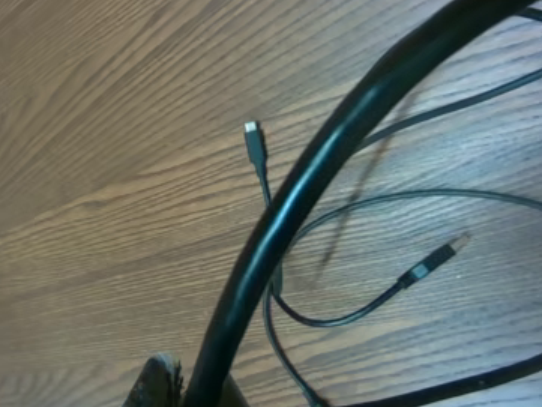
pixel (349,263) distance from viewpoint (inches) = 13.8
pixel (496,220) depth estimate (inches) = 12.3
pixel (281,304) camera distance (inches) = 14.8
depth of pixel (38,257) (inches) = 19.4
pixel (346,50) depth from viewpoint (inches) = 13.3
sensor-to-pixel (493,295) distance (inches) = 12.4
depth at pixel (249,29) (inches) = 14.3
